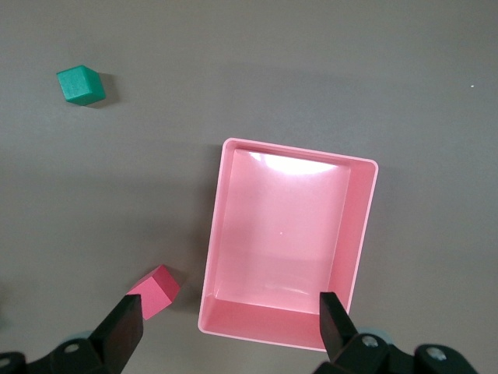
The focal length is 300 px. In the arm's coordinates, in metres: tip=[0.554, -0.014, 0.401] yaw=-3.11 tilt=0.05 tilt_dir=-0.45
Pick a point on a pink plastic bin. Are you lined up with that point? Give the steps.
Pink plastic bin: at (359, 233)
Spot straight below the gripper: (251, 199)
Gap right in the picture ~ 0.173 m
Gap up in the picture ~ -0.042 m
Picture right, in the arm's axes = (cos(yaw), sin(yaw)) = (cos(-3.11), sin(-3.11)) = (-1.000, -0.032)
Picture up, in the arm's axes = (-sin(yaw), cos(yaw)) = (0.032, -1.000)
Move = gap right * picture right + gap up * picture up = 0.173 * (-1.000, -0.032) + (-0.042) * (0.032, -1.000) = (-0.174, 0.036) m
Target = tip + move = (0.554, -0.014) + (-0.174, 0.036) = (0.380, 0.022) m
Distance to move = sqrt((-0.174)**2 + 0.036**2) = 0.178 m
Lined up (within 0.02 m)? 0.178 >= 0.02, so no
